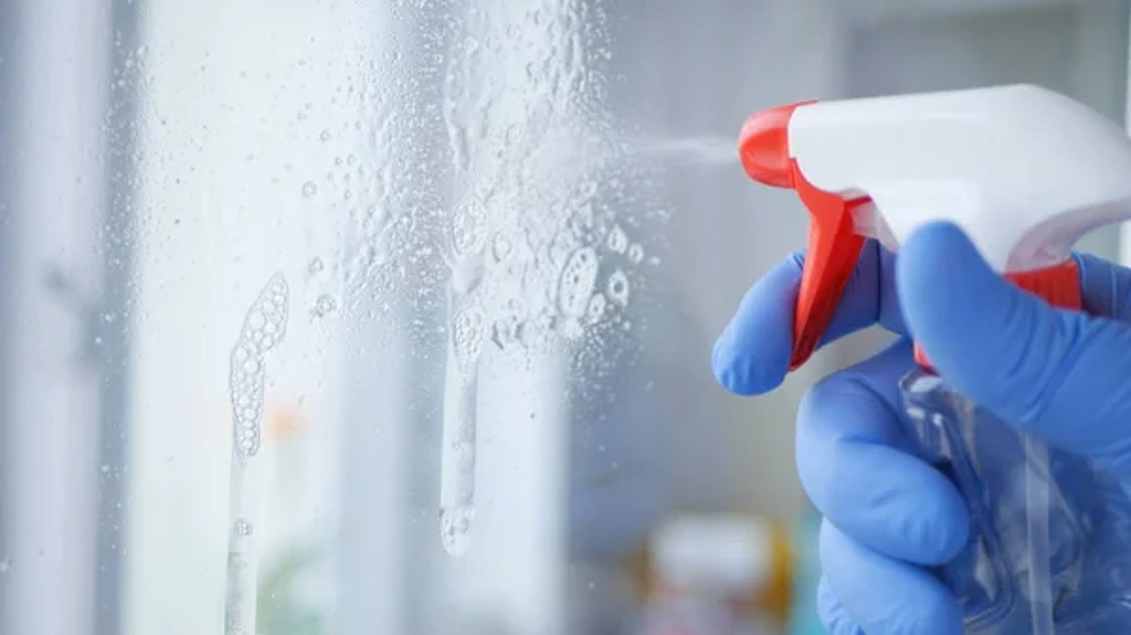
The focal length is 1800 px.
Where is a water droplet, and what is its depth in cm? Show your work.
Position in the image: (577, 281)
Edges: (568, 313), (587, 247)
Span in pixels = sqrt((587 - 568)^2 + (313 - 247)^2) = 69 px
Physical span: about 1.2 cm
Depth = focal length * physical span / span in pixels = 1800 * 1.2 / 69 = 31.3 cm
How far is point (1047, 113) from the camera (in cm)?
21.4
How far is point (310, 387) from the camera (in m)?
0.281
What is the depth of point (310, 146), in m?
0.281
